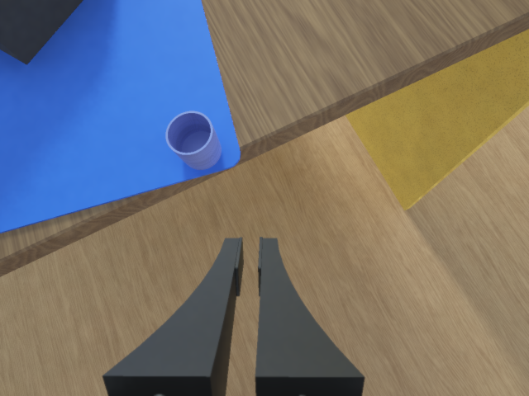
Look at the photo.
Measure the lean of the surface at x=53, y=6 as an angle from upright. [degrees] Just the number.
0

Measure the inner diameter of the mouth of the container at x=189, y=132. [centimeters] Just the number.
3

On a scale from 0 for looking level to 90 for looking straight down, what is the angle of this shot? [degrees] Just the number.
72

